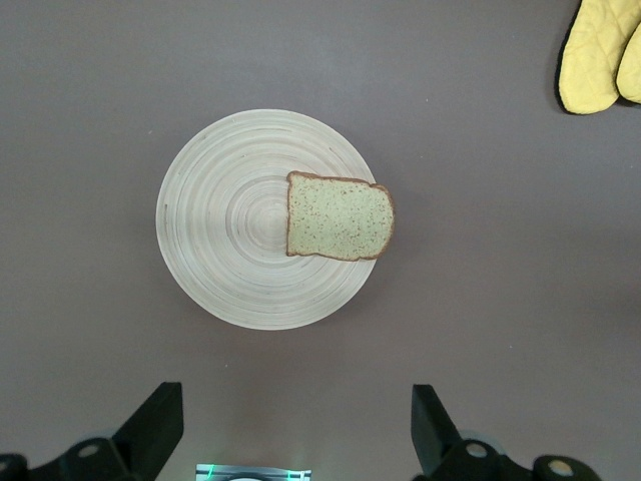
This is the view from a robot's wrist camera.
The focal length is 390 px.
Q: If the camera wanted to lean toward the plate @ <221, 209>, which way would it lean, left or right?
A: left
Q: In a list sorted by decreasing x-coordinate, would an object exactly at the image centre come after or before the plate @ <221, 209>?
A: before
